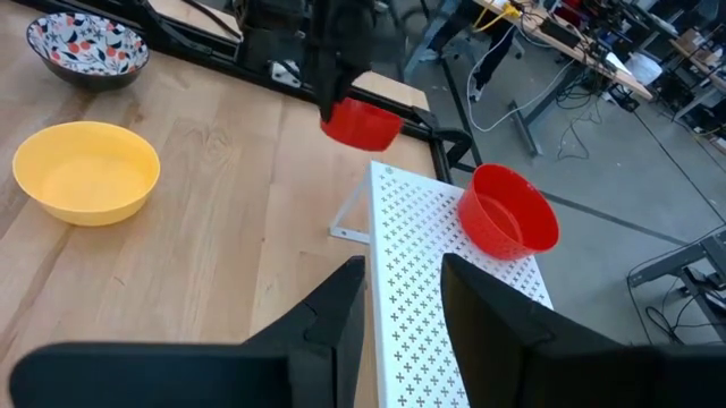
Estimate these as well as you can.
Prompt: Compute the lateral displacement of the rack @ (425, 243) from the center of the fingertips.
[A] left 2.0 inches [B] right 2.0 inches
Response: [B] right 2.0 inches

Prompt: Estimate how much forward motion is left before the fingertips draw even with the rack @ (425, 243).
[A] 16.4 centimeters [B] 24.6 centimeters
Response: [B] 24.6 centimeters

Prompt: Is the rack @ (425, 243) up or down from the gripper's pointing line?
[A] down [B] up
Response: [A] down

